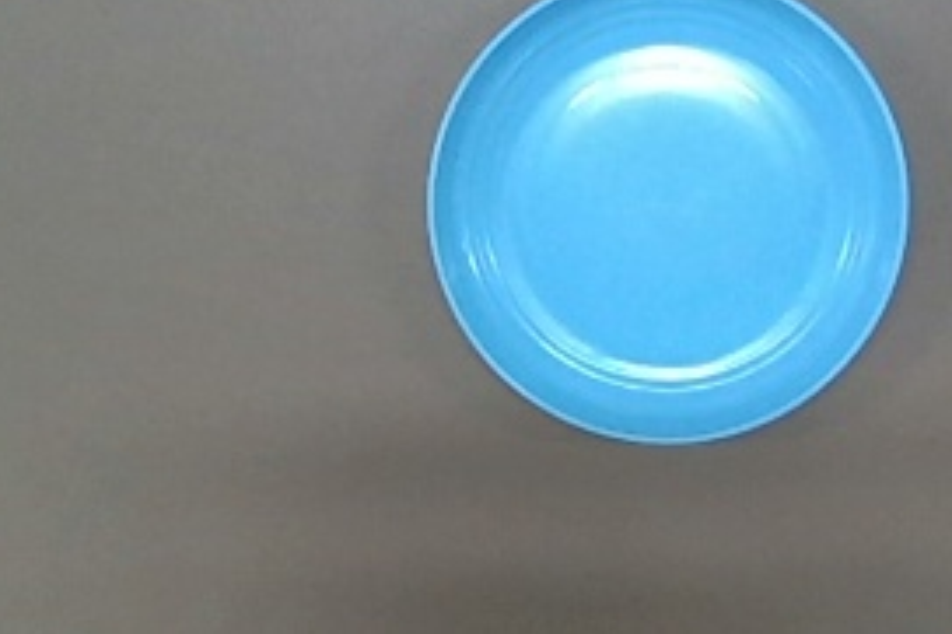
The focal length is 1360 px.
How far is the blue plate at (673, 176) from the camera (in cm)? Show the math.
Physical span ≈ 19.6 cm
Edges: (499, 35), (836, 372)
Apparent span = sqrt((836 - 499)^2 + (372 - 35)^2) = 477 px
Depth = focal length * physical span / apparent span = 1360 * 19.6 / 477 = 55.9 cm
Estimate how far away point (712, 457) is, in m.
0.592
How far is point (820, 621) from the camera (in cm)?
59.7
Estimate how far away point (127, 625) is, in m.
0.611
